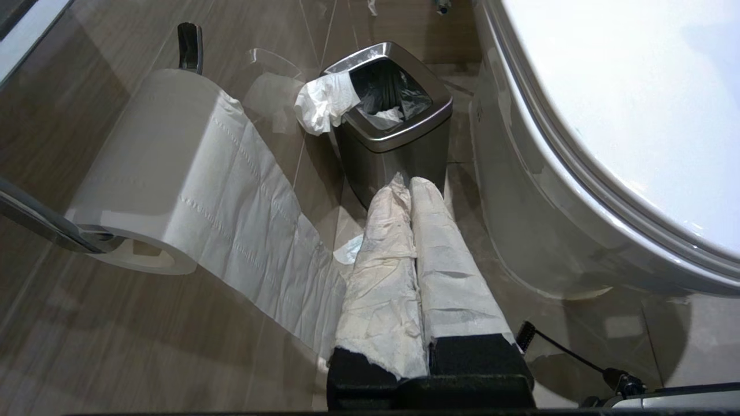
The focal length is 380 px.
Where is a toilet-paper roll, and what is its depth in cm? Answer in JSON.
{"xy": [186, 189], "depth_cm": 19.0}
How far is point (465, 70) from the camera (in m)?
1.087
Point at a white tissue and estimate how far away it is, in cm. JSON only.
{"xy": [327, 99], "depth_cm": 63.8}
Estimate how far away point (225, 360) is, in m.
0.406
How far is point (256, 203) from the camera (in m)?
0.261
